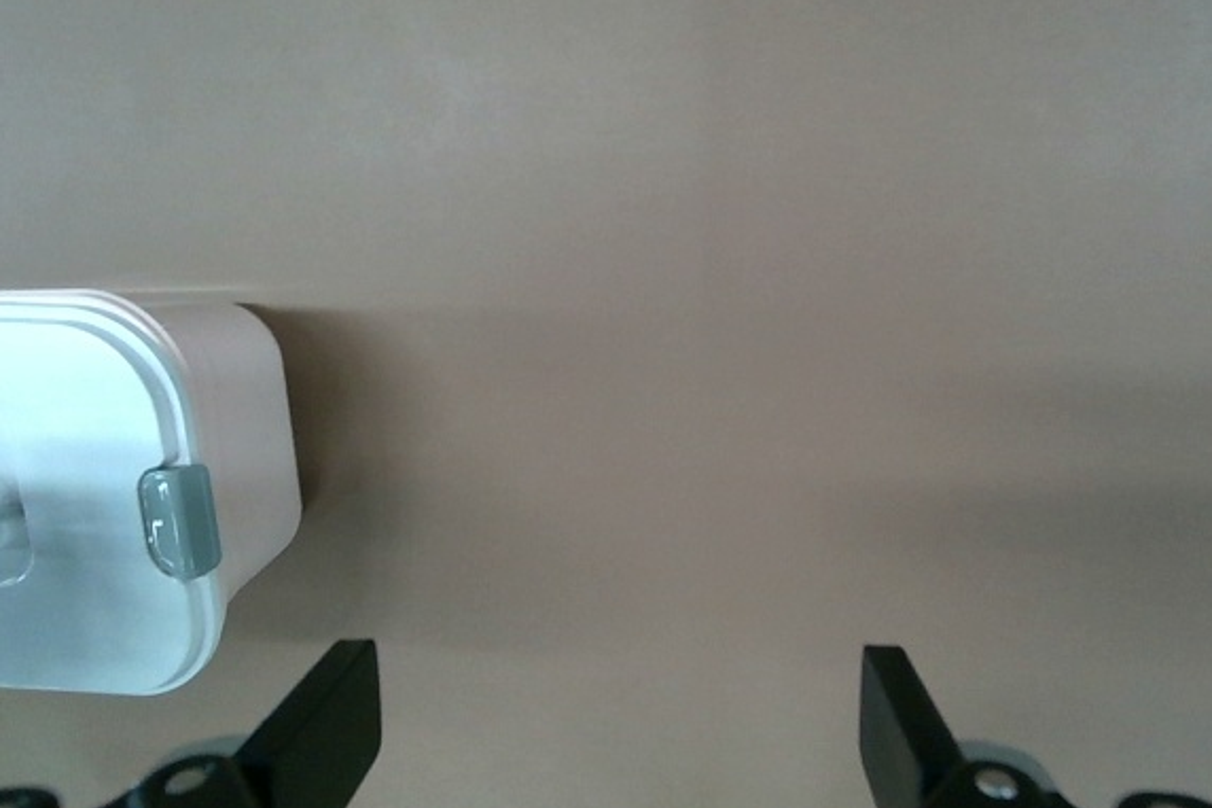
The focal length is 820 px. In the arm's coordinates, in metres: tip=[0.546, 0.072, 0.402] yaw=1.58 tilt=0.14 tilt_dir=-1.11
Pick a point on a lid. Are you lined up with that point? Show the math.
Lid: at (111, 546)
Going straight down, the gripper lands at: (735, 351)
Error right in the picture ≈ -0.351 m
Error up in the picture ≈ -0.090 m
Picture right, in the arm's axes = (cos(yaw), sin(yaw)) = (cos(1.58), sin(1.58)) = (-0.009, 1.000)
Picture up, in the arm's axes = (-sin(yaw), cos(yaw)) = (-1.000, -0.009)
Move = error right × picture right + error up × picture up = -0.351 × (-0.009, 1.000) + (-0.090) × (-1.000, -0.009) = (0.093, -0.350) m
Goal = tip + move = (0.546, 0.072) + (0.093, -0.350) = (0.639, -0.278) m
Length of the move = √(0.093² + (-0.350)²) = 0.362 m
Lined up (within 0.02 m)? 0.362 ≥ 0.02, so no
